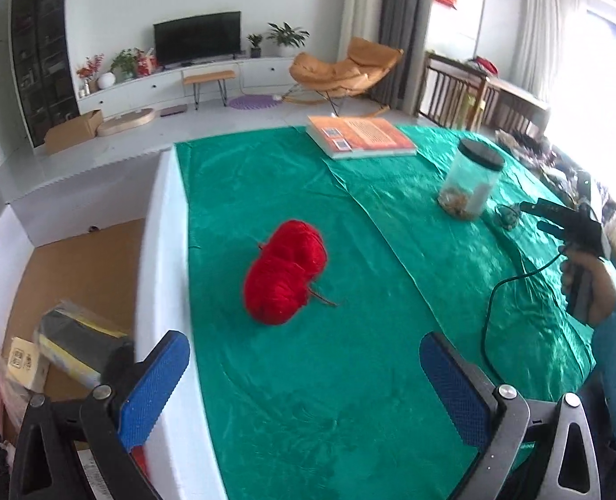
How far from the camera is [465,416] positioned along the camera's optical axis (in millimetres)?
65

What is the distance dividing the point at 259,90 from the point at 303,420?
289.0cm

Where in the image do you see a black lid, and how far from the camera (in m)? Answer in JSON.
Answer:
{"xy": [482, 154], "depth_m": 0.345}

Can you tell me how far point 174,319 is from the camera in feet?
0.66

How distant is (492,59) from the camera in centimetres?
204.3

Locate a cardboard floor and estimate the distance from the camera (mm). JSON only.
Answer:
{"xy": [78, 269], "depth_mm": 284}

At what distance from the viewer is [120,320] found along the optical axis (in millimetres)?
246

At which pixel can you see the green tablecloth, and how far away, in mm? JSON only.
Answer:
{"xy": [387, 224], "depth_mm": 389}

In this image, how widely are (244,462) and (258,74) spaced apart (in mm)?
2921

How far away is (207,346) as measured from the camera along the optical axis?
0.807ft

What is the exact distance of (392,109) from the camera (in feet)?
7.89

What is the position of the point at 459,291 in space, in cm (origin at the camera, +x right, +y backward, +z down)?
(19.7, -31.2, 5.3)

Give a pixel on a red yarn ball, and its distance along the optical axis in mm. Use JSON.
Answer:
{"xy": [284, 273], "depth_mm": 249}

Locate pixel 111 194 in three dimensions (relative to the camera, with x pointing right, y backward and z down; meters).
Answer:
(-0.282, -0.312, -0.081)

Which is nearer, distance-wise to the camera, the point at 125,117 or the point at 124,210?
the point at 124,210

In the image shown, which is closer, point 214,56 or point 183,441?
point 183,441

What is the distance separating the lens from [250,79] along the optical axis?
7.587 ft

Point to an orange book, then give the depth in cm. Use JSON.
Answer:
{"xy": [359, 136], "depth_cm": 54.4}

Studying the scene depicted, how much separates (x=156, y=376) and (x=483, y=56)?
141.52 inches

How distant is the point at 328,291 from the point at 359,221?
132 mm

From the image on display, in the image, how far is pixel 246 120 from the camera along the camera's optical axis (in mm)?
1945

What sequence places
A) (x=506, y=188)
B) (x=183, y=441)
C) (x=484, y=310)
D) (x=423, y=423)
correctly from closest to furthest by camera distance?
(x=183, y=441) → (x=423, y=423) → (x=484, y=310) → (x=506, y=188)
